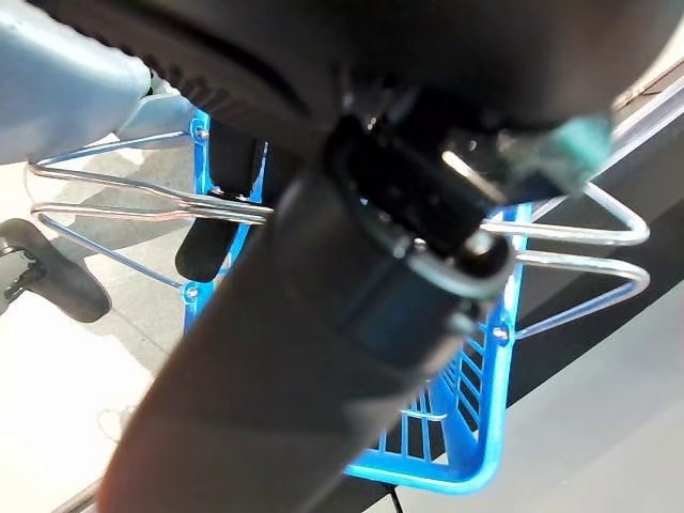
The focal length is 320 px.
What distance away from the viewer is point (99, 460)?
55.1 centimetres

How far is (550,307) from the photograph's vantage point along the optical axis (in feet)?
1.556

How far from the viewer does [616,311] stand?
0.499 m

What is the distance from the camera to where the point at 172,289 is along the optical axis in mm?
494

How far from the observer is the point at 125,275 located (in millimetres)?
478

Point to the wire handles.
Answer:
[577, 268]

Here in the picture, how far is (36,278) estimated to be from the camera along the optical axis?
0.441 m

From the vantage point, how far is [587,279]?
1.548ft
